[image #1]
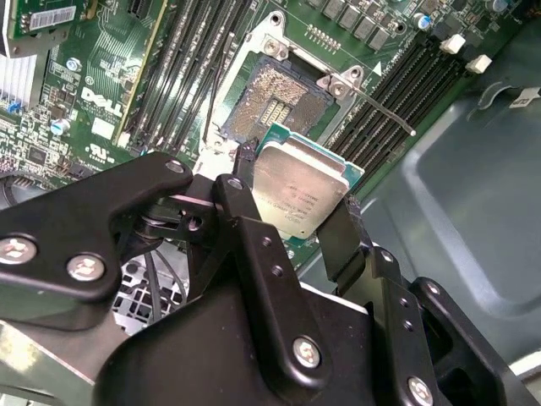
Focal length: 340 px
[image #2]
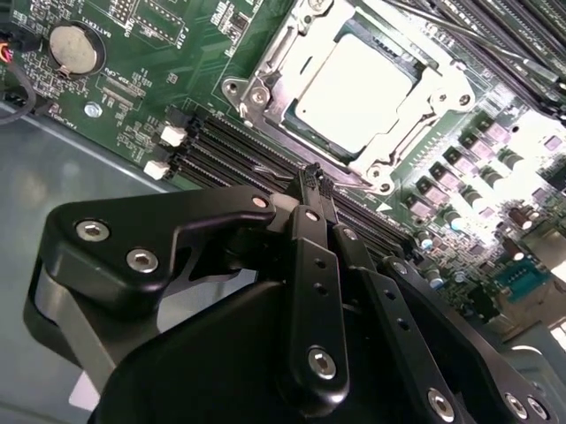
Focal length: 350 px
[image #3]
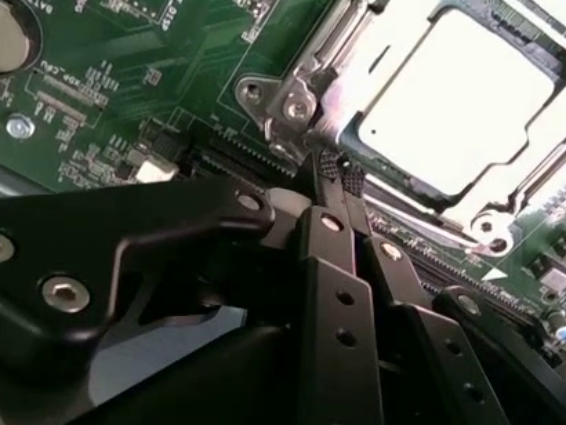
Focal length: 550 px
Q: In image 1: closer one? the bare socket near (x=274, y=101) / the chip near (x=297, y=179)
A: It looks like the chip is nearer.
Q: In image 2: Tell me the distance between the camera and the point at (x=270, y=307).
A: 8.3 cm or so.
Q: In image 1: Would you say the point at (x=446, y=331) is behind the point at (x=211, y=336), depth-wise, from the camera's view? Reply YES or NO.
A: YES
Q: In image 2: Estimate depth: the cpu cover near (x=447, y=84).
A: The cpu cover near (x=447, y=84) sits about 15.7 cm away.
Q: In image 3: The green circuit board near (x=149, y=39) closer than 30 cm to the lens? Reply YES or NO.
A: YES
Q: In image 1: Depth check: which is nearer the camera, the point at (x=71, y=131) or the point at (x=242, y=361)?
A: The point at (x=242, y=361) is in front.
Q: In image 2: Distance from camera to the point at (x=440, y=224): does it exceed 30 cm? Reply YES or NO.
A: NO
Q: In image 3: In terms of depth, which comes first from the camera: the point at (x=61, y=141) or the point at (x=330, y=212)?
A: The closer one is the point at (x=330, y=212).
